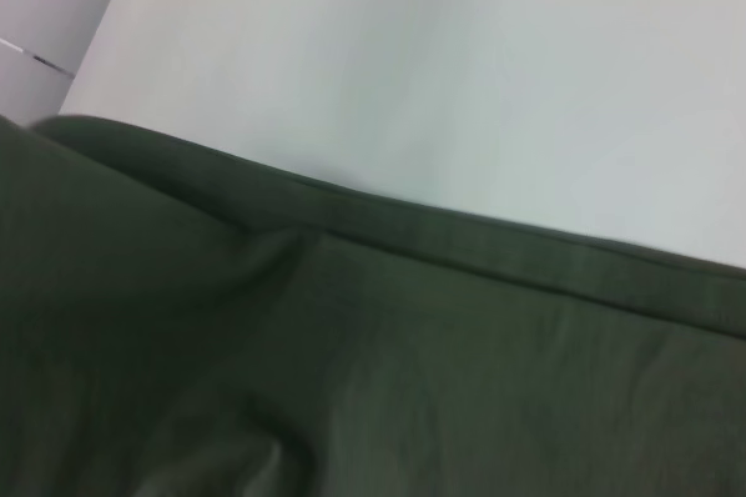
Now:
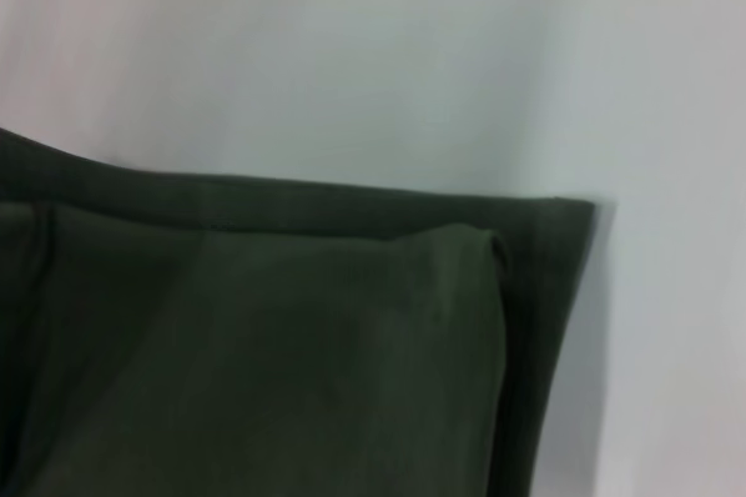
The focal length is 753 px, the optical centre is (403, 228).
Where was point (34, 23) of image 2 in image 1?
[321, 25]
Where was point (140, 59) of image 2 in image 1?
[442, 70]
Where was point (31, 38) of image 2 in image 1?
[317, 40]
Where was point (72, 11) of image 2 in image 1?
[365, 16]
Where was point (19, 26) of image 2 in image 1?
[304, 27]
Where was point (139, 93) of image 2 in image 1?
[439, 106]
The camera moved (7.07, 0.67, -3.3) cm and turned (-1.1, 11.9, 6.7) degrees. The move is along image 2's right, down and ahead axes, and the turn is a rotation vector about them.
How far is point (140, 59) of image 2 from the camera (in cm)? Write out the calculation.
Match in image 1: (442, 70)
Lens distortion: small
Without the rotation = (442, 70) rotated by (1.1, -11.9, -6.7) degrees = (265, 58)
Shift in x = 265 − 140 = 125 px
Pixels from centre = 265 − 403 = -138 px
Depth = (focal length × move right − pixels from centre × move ahead) / shift = (753 × 7.07 − (-138) × (-3.3)) / 125 = (5323.71 − 455.4) / 125 = 4868.31 / 125 = 38.9 cm
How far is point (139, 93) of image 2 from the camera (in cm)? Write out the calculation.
Match in image 1: (439, 106)
Lens distortion: small
Without the rotation = (439, 106) rotated by (1.1, -11.9, -6.7) degrees = (266, 95)
Shift in x = 266 − 139 = 127 px
Pixels from centre = 266 − 403 = -137 px
Depth = (focal length × move right − pixels from centre × move ahead) / shift = (753 × 7.07 − (-137) × (-3.3)) / 127 = (5323.71 − 452.1) / 127 = 4871.61 / 127 = 38.4 cm
